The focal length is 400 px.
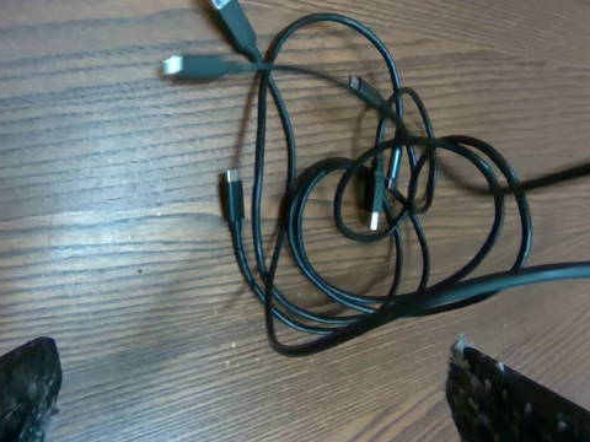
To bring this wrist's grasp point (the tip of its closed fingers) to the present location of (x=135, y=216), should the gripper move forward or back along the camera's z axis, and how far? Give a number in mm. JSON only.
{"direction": "forward", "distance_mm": 106}

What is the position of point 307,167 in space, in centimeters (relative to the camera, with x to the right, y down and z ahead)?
(0.8, -3.5, 26.6)

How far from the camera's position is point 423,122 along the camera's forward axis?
33.6 centimetres

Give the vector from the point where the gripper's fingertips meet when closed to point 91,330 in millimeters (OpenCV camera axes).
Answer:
(-90, 20, 92)

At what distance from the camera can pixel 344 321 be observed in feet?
0.905

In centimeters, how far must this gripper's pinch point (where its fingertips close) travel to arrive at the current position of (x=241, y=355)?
14.8

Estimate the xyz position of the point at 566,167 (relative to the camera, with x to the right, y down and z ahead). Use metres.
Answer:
(0.304, -0.060, 0.476)

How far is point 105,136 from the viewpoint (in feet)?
0.634

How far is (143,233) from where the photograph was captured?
7.98 inches

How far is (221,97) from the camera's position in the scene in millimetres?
232

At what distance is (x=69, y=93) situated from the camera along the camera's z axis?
184 mm

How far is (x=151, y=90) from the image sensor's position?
208 mm

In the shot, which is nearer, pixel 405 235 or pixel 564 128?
pixel 405 235

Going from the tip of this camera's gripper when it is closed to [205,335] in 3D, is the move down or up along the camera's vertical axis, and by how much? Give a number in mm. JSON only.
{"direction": "down", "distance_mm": 31}

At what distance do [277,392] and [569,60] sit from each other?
0.504m

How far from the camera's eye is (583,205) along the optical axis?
0.497m

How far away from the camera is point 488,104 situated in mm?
392

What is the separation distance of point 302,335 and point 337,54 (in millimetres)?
195

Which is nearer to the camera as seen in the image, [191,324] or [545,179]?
[191,324]

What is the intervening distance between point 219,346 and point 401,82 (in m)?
0.241

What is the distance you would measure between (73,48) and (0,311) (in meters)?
0.129

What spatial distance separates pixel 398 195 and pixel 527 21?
284 millimetres

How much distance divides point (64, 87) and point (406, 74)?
0.251 meters

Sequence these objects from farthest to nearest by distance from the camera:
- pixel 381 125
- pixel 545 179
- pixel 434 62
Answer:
pixel 545 179 > pixel 434 62 > pixel 381 125

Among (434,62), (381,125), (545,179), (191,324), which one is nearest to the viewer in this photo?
(191,324)

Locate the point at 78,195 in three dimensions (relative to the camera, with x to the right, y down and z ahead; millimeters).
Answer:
(-106, -12, 185)

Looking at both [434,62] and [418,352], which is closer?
[418,352]
